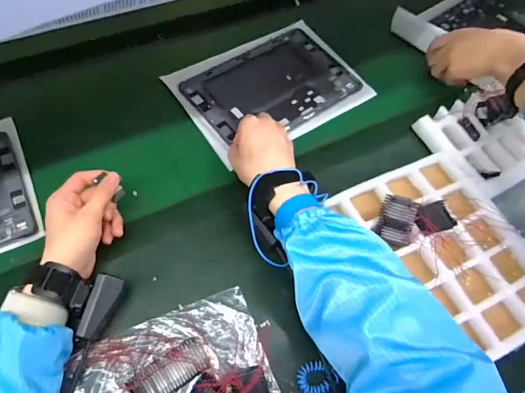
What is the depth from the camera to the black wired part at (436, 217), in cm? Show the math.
Opposite edges: (414, 222), (450, 213)
True size across the view ~ 4.6 cm
Apparent size = sqrt((450 - 414)**2 + (222 - 213)**2) = 37 px
Focal length ~ 380 px
Depth = focal length * true size / apparent size = 380 * 4.6 / 37 = 47.2 cm
